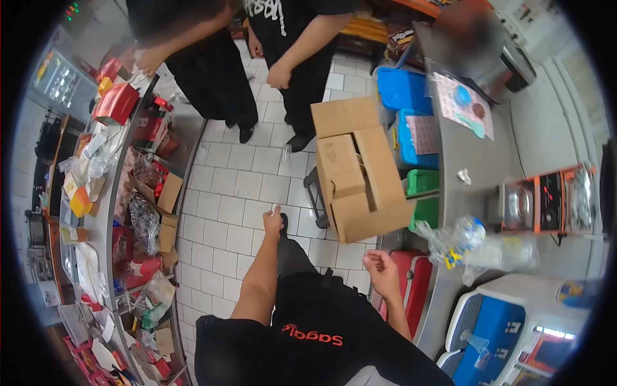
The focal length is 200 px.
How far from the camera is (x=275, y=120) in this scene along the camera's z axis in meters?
1.48

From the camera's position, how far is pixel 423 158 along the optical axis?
1.02 meters

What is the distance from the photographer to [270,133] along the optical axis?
1464mm

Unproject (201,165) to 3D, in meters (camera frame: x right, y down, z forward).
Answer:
(-0.919, -0.192, 1.430)

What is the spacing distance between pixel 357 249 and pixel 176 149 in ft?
5.09

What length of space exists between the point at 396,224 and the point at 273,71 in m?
0.71

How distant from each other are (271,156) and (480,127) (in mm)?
1346

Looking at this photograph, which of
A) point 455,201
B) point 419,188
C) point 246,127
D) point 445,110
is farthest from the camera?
point 246,127

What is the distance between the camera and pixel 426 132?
1032mm

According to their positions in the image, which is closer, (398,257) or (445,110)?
(445,110)

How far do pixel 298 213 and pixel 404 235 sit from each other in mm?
749

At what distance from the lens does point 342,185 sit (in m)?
0.67

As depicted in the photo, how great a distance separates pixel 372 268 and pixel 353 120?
20.49 inches

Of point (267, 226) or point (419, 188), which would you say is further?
point (419, 188)

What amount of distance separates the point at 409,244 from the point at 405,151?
0.60 m

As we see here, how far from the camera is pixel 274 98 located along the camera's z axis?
149.9 cm

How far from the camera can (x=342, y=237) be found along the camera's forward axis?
66.1 centimetres

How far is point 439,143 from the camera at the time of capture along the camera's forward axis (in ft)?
2.00

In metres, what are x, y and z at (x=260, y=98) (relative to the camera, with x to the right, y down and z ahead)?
(-0.448, -0.759, 1.498)

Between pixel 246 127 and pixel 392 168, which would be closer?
pixel 392 168

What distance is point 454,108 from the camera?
0.63 meters

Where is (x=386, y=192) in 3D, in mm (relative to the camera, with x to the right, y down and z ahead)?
(261, 13, 677)

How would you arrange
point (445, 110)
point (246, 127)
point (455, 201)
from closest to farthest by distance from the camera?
1. point (455, 201)
2. point (445, 110)
3. point (246, 127)
